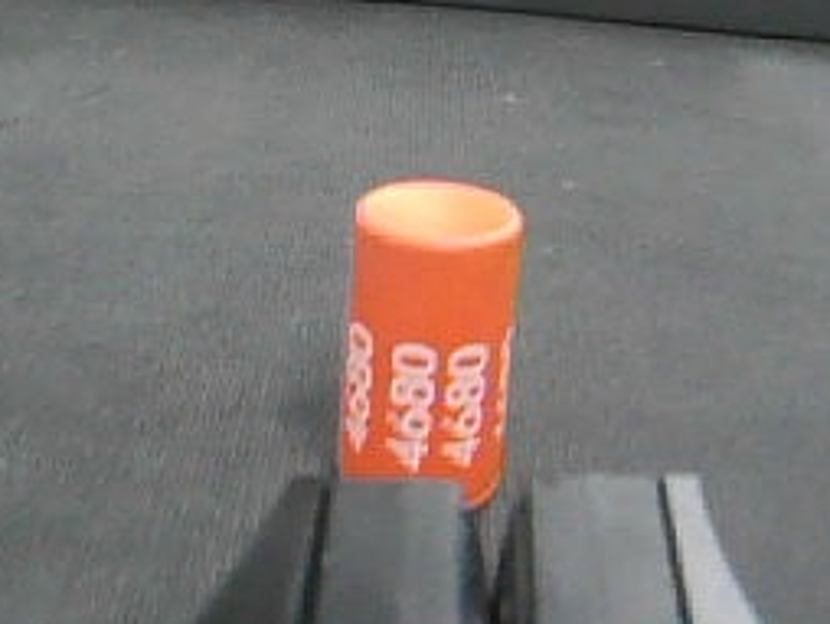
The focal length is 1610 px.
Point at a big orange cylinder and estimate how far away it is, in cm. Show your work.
Pixel: (439, 243)
Endpoints: (346, 333), (512, 347)
Span in the image = √((512 − 346)² + (347 − 333)²) = 167 px
Real span ≈ 4.4 cm
Depth = focal length × real span ÷ span in the image = 1610 × 4.4 ÷ 167 = 42.4 cm
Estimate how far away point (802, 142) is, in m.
0.766
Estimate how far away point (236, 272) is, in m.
0.568
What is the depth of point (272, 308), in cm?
54.1
